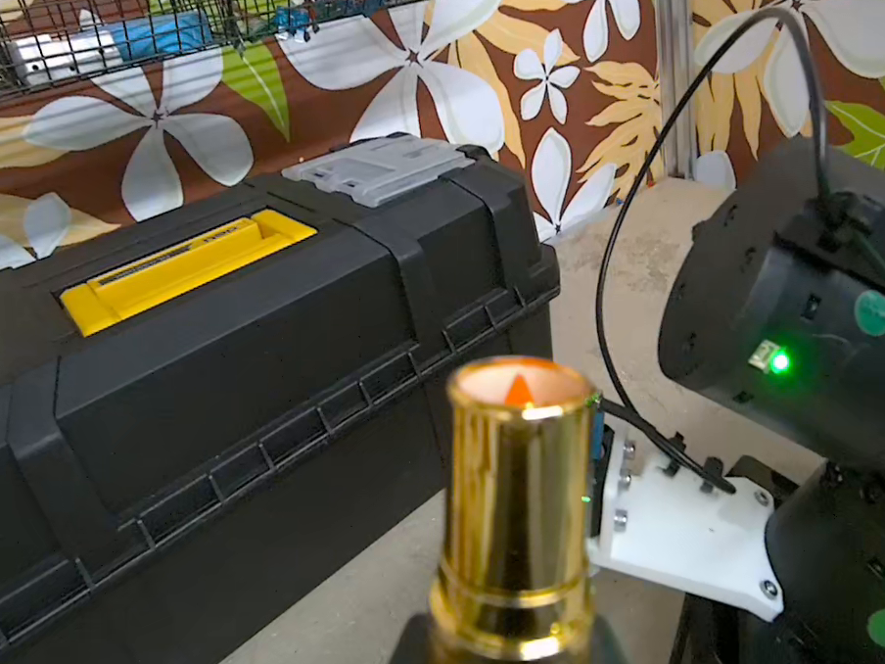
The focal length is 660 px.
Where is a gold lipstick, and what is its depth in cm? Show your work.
Location: (509, 598)
Edges: (432, 616), (593, 620)
Apparent span = √((593 - 432)² + (620 - 616)²) = 161 px
Real span ≈ 1.8 cm
Distance from the camera = focal length × real span / apparent span = 660 × 1.8 / 161 = 7.4 cm
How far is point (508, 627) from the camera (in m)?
0.070
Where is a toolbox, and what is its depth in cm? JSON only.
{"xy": [20, 497], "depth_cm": 26.6}
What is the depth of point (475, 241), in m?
0.399
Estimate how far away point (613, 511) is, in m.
0.220
